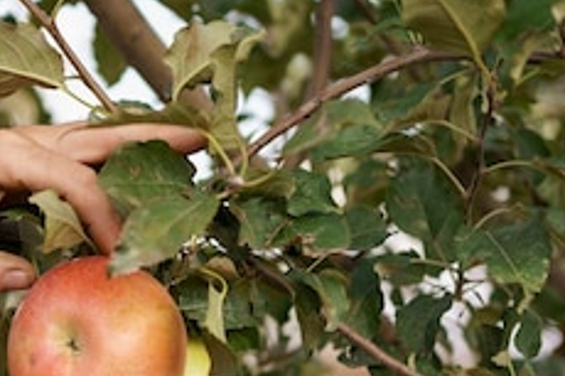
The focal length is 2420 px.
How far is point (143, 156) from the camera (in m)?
1.030
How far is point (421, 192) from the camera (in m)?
1.215
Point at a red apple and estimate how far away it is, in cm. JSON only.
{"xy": [97, 350], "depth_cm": 106.8}
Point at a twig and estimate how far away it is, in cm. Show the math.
Pixel: (347, 89)
Edges: (249, 146), (455, 55)
Apparent size = √((455 - 249)² + (146 - 55)²) = 225 px
Physical size ≈ 9.9 cm
Depth = focal length × physical size / apparent size = 2420 × 9.9 / 225 = 106.5 cm
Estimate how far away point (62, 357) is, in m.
1.084
